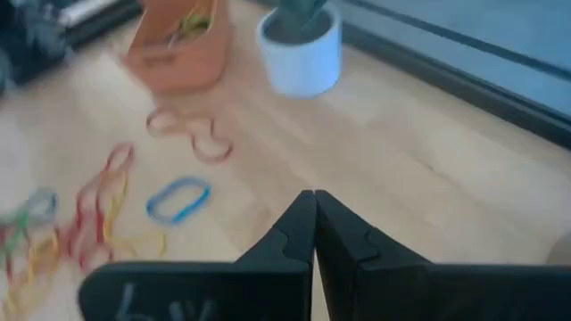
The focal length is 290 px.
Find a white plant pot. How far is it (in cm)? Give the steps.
Position in the image: (304, 63)
Opposite edges: (262, 56), (341, 49)
Span in pixels = √((341 - 262)² + (56 - 49)²) = 79 px
Physical span ≈ 9.4 cm
Distance = focal length · physical span / span in pixels = 290 · 9.4 / 79 = 34.5 cm
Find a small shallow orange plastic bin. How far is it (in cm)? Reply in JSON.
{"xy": [179, 68], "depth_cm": 37.2}
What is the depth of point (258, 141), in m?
0.342
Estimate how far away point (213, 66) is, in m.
0.387
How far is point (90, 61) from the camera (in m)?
0.505
